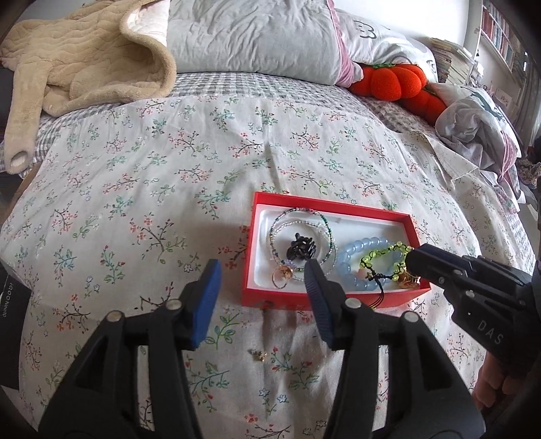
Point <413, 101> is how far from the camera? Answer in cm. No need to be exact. around 55 centimeters
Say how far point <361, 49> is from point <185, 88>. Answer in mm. around 647 millimeters
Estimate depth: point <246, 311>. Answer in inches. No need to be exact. around 7 inches
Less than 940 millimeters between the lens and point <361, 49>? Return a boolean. true
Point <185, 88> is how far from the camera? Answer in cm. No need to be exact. around 40 centimeters
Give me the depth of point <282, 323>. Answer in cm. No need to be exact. around 17 centimeters
